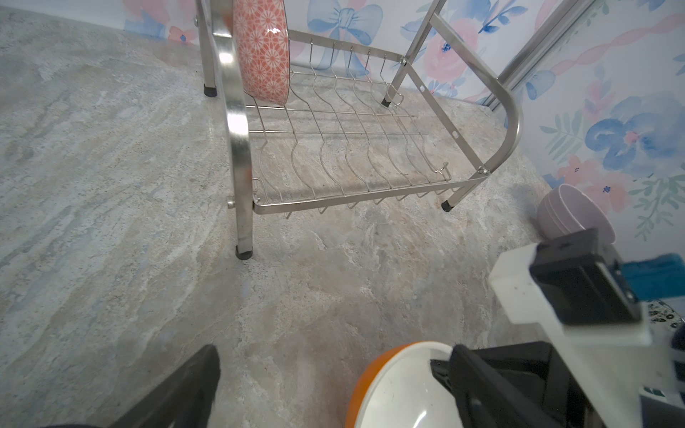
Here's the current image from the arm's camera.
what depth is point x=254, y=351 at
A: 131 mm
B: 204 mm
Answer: B
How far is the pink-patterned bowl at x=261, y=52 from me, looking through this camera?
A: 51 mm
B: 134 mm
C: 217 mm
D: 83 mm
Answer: C
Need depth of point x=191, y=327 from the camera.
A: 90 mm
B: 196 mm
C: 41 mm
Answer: B
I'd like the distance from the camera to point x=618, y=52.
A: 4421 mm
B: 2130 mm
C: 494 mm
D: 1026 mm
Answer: C
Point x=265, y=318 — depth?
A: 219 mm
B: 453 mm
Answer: A
